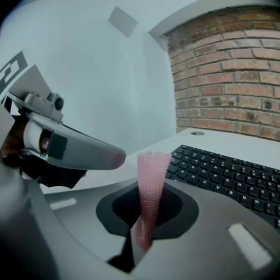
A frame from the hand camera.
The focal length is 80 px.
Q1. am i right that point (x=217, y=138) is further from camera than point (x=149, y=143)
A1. No

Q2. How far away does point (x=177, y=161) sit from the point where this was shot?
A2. The camera sees point (x=177, y=161) at a depth of 14.6 cm.

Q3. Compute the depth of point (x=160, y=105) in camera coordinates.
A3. The range from the camera to point (x=160, y=105) is 45.0 cm.

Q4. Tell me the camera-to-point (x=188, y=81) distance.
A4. From the viewpoint of this photo, point (x=188, y=81) is 36.4 cm away.

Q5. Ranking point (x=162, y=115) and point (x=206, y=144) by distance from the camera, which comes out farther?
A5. Between point (x=162, y=115) and point (x=206, y=144), the one lying at greater depth is point (x=162, y=115).

